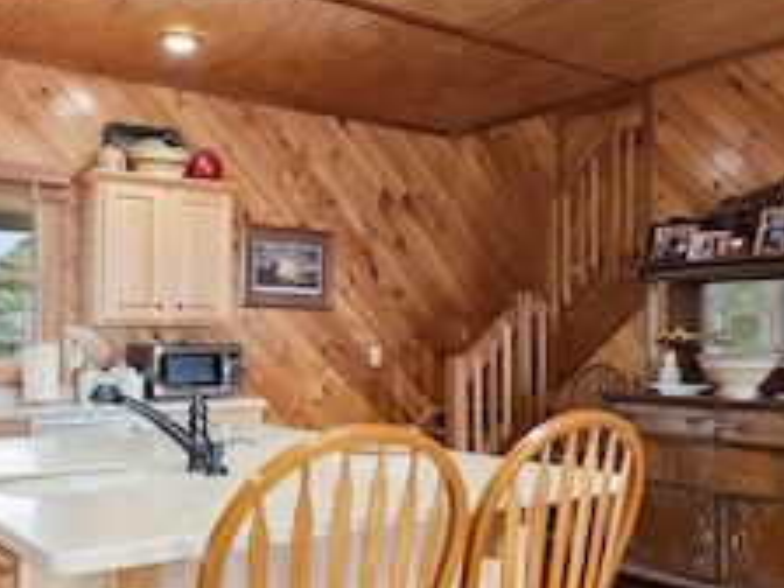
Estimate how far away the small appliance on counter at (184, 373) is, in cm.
257.4
